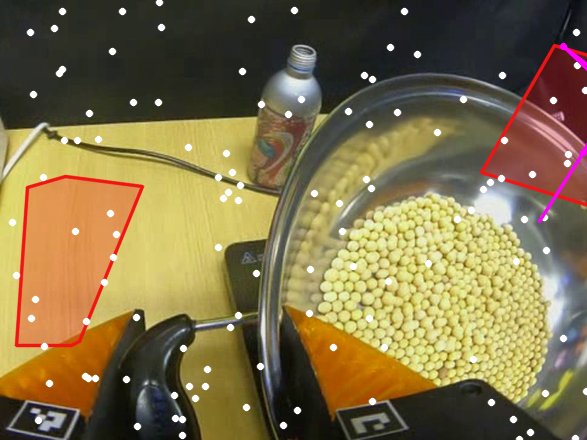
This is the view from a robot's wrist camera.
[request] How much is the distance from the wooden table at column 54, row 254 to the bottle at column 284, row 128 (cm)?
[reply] approx 24.1 cm
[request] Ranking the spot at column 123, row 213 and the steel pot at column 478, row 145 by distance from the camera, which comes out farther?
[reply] The spot at column 123, row 213 lies farther out.
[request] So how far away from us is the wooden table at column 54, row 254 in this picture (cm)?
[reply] Estimated at 29.1 cm.
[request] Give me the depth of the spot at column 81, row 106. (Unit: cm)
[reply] It's roughly 43.9 cm from the lens.
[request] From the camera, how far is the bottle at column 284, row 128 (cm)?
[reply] The depth is 33.1 cm.
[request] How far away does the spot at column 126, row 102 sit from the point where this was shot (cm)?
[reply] The depth is 46.6 cm.
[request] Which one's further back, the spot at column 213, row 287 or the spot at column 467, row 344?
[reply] The spot at column 213, row 287 is more distant.
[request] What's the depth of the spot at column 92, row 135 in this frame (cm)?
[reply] Close to 37.8 cm.
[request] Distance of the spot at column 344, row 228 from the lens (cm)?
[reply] 20.3 cm.
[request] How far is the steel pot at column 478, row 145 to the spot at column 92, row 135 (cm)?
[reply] Somewhere around 37.8 cm.
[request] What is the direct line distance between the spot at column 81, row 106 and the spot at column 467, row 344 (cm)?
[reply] About 51.5 cm.
